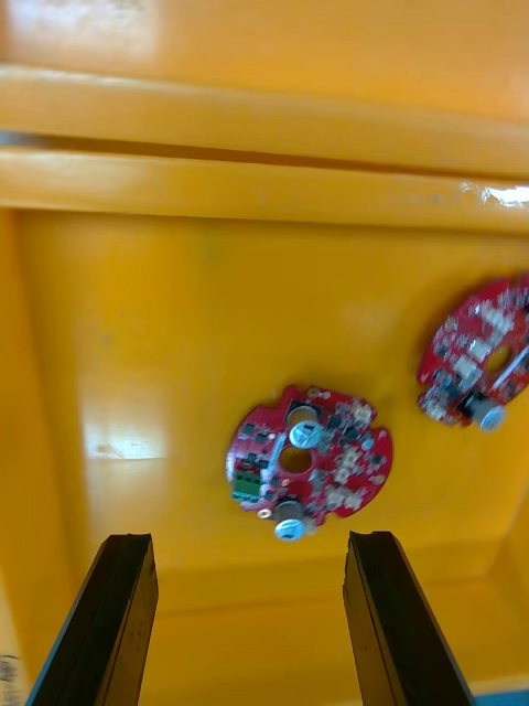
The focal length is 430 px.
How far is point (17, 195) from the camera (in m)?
0.112
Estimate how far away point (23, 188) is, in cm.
11.2
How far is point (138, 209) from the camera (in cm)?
11.8
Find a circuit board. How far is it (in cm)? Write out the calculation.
Pixel: (308, 463)
Edges: (231, 442), (389, 470)
Size in pixels = √((389 − 231)² + (470 − 442)²) = 160 px
True size ≈ 9.1 cm
Depth = focal length × true size ÷ size in pixels = 430 × 9.1 ÷ 160 = 24.5 cm
